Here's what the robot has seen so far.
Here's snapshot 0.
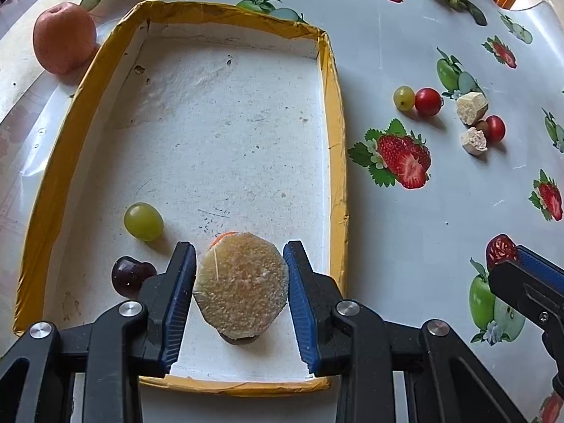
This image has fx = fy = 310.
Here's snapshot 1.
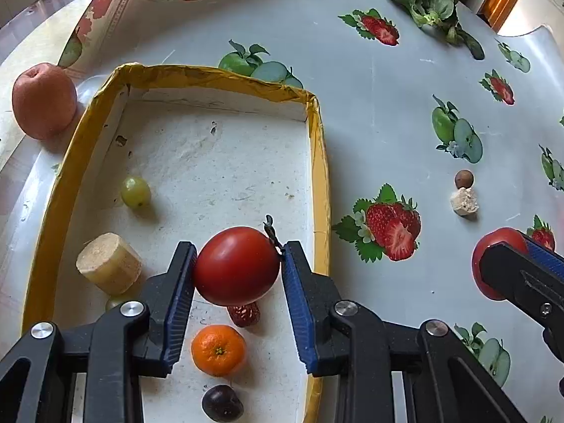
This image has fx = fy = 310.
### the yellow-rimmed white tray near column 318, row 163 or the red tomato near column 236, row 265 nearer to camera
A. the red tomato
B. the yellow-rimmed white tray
A

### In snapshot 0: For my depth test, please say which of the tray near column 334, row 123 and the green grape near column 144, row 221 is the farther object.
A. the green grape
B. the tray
B

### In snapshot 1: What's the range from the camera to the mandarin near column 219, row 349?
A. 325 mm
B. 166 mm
B

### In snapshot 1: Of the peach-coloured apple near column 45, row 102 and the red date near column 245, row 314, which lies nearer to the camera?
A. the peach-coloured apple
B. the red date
B

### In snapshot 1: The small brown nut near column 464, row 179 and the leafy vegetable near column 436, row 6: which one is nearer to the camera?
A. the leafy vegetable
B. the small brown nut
B

